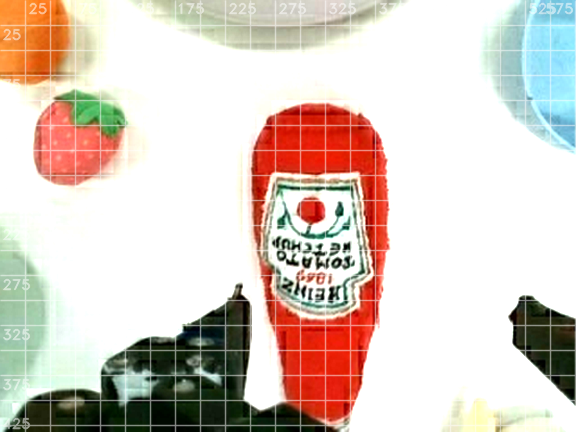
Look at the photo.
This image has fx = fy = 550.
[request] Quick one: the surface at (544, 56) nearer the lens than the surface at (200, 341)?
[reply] No.
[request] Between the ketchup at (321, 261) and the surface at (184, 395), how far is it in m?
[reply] Approx. 0.200 metres.
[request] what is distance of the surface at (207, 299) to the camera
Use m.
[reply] Approx. 0.321 metres.
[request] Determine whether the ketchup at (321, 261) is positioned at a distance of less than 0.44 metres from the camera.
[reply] Yes.
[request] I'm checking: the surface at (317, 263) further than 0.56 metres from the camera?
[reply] No.
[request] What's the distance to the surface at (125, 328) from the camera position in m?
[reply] Approx. 0.315 metres.
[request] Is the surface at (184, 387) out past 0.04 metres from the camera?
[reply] Yes.
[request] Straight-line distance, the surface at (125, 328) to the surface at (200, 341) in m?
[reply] Approx. 0.207 metres.
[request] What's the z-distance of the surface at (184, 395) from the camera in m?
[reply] Approx. 0.099 metres.
